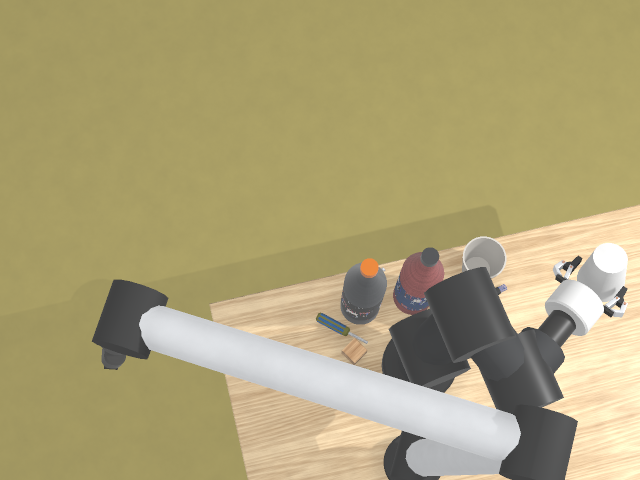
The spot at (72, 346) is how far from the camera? approximately 9.5 feet
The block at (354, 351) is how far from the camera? approximately 6.8 feet
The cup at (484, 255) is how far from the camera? approximately 7.0 feet
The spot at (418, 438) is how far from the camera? approximately 6.3 feet
